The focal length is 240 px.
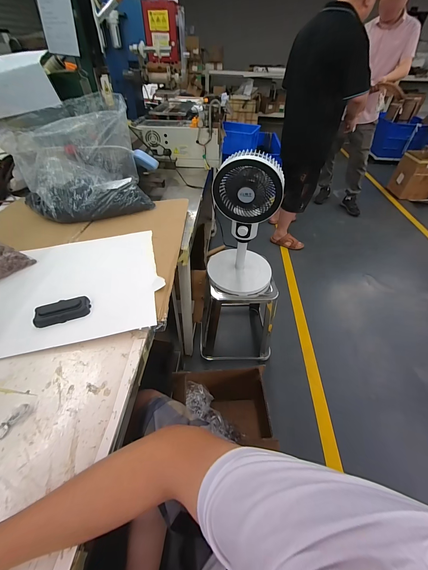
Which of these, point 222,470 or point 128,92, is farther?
point 128,92

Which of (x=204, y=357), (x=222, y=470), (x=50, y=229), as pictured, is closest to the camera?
(x=222, y=470)

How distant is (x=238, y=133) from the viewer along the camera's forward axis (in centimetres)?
206.4

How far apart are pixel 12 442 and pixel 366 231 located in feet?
8.685

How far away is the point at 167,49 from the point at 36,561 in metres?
1.773

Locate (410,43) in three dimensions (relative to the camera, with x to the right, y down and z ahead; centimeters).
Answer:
(139.2, -171.7, 162.9)

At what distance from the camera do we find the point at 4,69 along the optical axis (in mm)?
731

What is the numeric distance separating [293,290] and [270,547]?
1565 millimetres

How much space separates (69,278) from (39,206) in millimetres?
376

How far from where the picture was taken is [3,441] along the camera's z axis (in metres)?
0.383

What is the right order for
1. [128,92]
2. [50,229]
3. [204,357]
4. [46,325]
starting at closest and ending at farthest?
[46,325] → [50,229] → [204,357] → [128,92]

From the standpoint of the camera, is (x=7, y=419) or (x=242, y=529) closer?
(x=242, y=529)

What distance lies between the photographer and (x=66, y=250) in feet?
2.174

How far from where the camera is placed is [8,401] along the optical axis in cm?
41.8

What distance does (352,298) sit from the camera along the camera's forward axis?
1875 millimetres

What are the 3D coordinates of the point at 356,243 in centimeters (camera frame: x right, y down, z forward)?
(120.3, -35.5, 201.8)

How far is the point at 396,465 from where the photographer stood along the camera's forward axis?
1136 millimetres

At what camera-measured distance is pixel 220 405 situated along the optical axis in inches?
46.21

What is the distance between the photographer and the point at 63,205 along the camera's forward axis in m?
0.765

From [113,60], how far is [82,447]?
182.8cm

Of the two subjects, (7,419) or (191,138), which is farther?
(191,138)

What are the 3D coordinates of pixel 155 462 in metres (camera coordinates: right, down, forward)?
(-0.074, 0.226, 0.317)

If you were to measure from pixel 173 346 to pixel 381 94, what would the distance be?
228.0 centimetres
